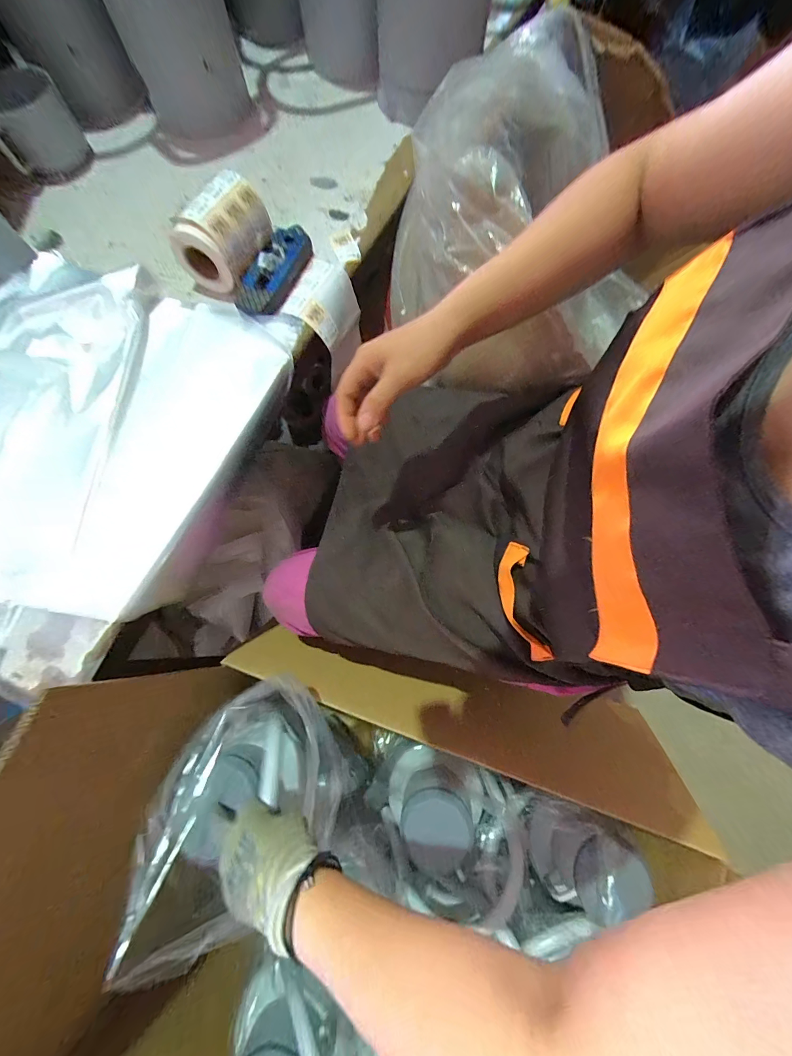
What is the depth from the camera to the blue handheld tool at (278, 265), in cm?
49.1
